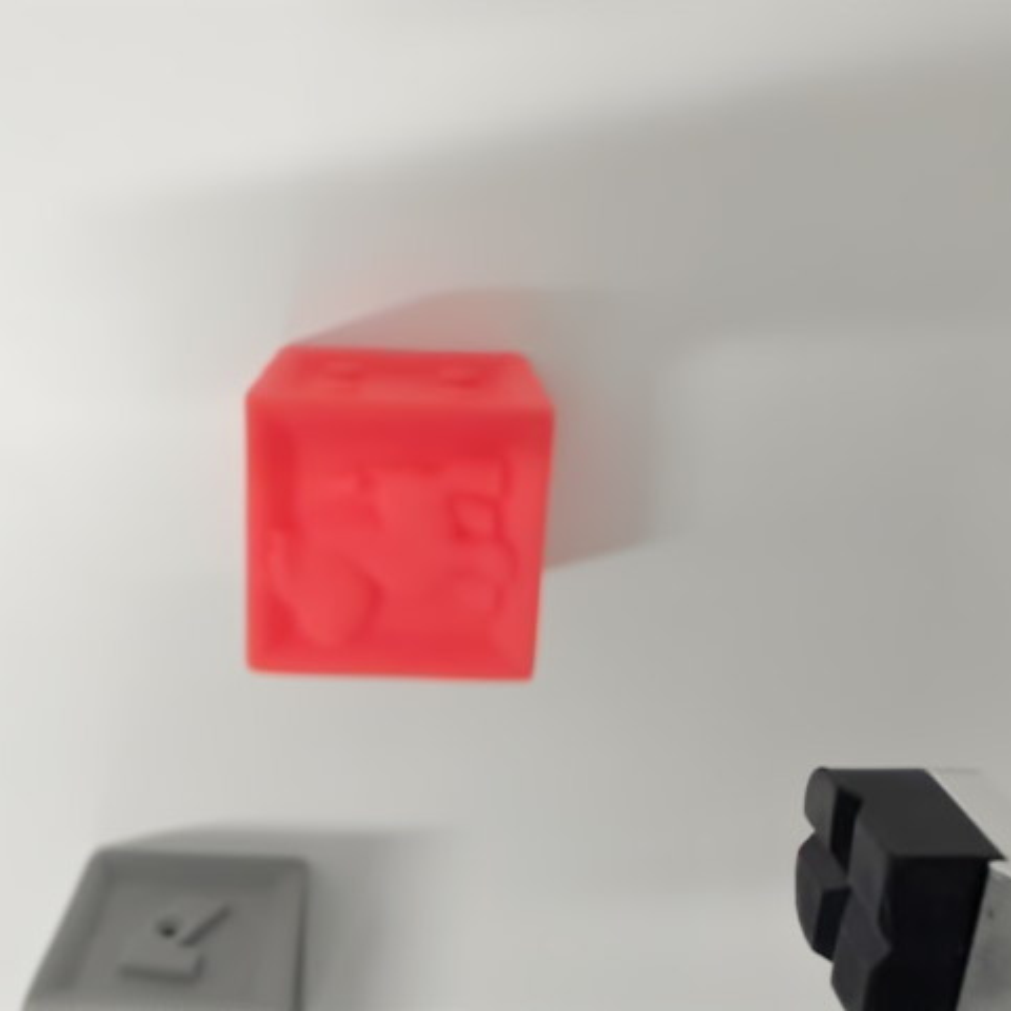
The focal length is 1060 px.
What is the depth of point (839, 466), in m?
0.240
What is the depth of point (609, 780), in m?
0.264
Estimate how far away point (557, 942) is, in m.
0.278
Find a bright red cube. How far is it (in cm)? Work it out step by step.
Pixel: (397, 462)
Edges: (250, 507), (544, 517)
Size in the image = √((544 − 250)² + (517 − 507)²) = 294 px
Actual size ≈ 5.3 cm
Distance = focal length × actual size / size in the image = 1060 × 5.3 / 294 = 19.1 cm
